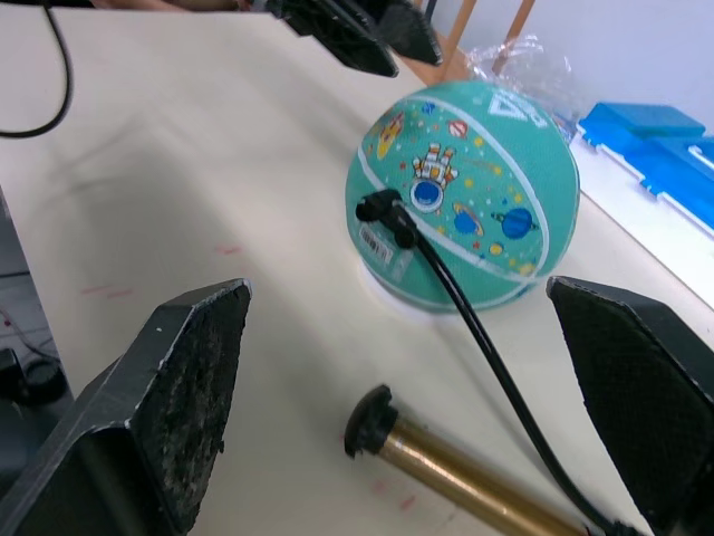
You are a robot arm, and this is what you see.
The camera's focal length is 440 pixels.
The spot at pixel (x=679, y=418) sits 0.06 m from the camera.
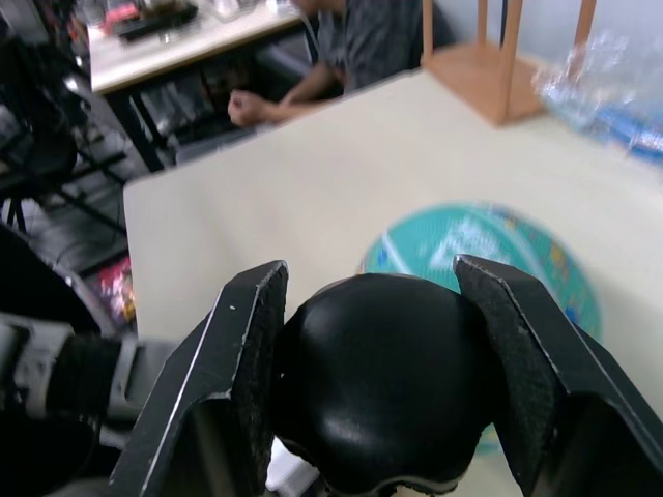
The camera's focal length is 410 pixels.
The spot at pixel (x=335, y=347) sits 0.07 m from the camera.
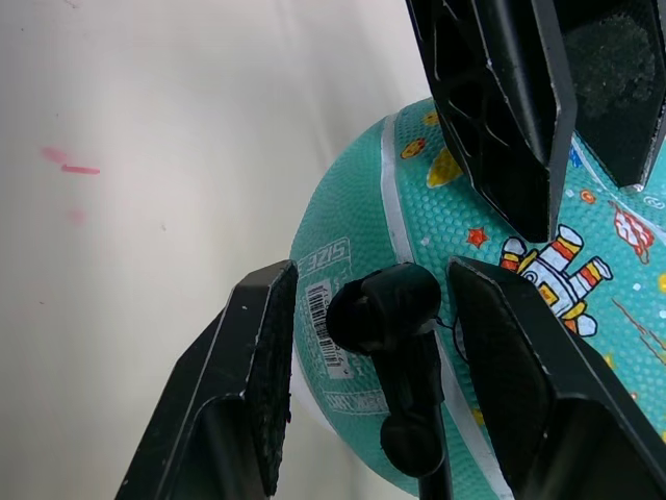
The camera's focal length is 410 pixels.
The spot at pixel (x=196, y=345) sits 0.07 m from the camera.
